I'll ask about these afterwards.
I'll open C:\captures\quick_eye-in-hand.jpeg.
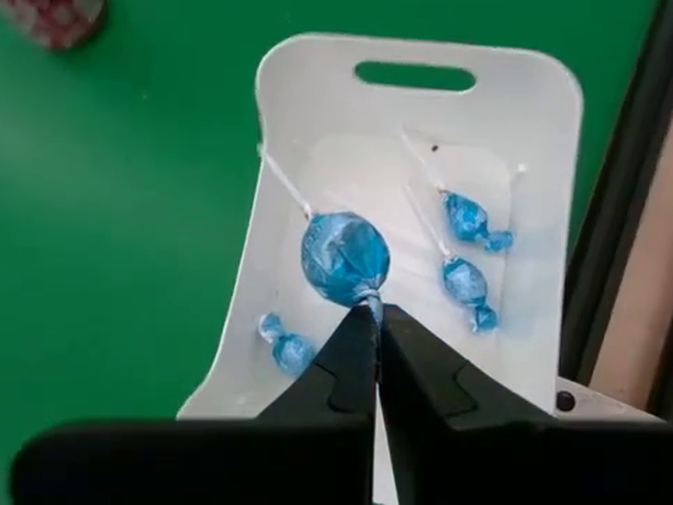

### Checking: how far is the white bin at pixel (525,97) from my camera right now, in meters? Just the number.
0.201

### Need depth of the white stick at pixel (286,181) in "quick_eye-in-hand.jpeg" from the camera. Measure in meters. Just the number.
0.249

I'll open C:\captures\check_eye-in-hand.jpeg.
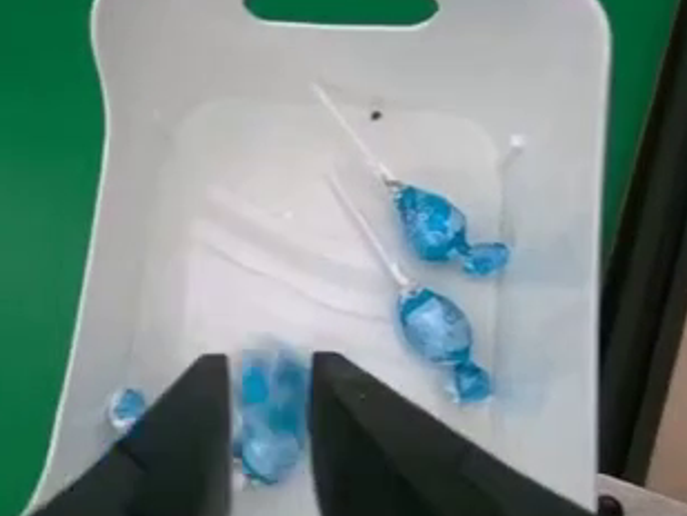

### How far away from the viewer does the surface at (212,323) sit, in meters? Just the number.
0.248

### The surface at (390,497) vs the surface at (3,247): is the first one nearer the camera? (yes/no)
yes

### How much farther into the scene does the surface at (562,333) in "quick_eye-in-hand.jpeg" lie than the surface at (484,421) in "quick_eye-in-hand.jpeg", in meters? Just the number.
0.173

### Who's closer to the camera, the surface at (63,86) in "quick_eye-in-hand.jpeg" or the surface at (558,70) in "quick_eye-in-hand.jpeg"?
surface at (558,70) in "quick_eye-in-hand.jpeg"

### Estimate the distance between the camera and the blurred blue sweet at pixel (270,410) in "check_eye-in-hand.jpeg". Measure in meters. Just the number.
0.232

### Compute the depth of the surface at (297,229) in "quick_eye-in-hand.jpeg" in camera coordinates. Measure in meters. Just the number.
0.261

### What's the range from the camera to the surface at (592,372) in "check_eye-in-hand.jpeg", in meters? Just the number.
0.177

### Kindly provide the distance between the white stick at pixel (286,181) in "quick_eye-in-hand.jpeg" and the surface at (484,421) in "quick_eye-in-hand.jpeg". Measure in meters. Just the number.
0.207

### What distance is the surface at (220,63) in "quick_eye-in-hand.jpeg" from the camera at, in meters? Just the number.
0.301

